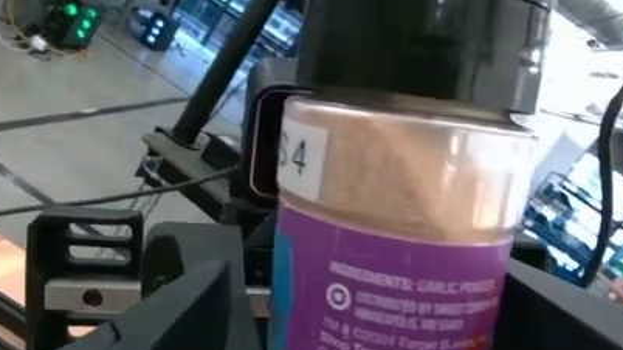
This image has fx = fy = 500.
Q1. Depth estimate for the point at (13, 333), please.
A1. roughly 526 mm

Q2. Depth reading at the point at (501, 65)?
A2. roughly 81 mm

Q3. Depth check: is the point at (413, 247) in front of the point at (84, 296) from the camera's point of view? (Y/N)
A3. Y

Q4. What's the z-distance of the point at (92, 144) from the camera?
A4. roughly 3113 mm

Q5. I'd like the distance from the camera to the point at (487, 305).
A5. roughly 86 mm

